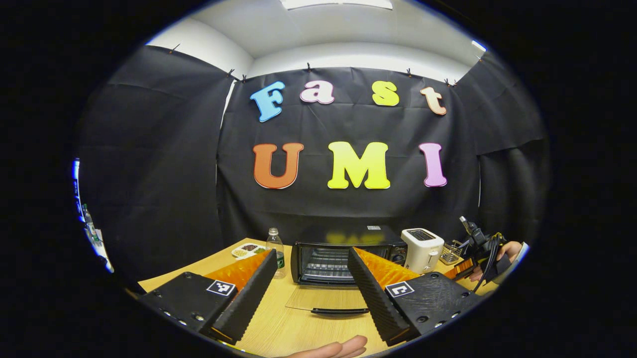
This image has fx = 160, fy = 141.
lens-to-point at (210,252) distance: 73 cm
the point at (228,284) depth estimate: 6 cm
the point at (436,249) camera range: 35 cm
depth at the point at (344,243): 38 cm
